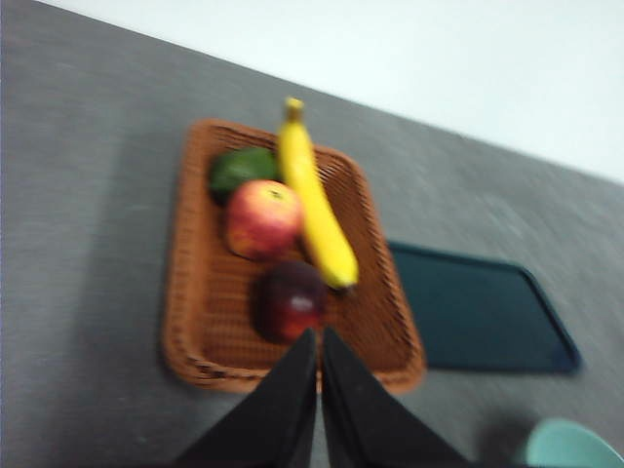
Would the banana at (314, 199) remain out ahead of the end effector after it moves 600 millimeters forward? (Y/N)

N.

L/R offset to the red-orange apple at (260, 216) from the tips? I need it in millimetres. Reply in plain English.

About 50 millimeters left.

Compute the distance from the fingertips to the plum at (290, 299). I need it in millimetres. Reply in plain English.

That's about 211 millimeters.

Can you tell me the distance from the gripper's fingers to the wicker basket at (195, 361)? I need it in millimetres. Reply in plain English.

Distance is 173 millimeters.

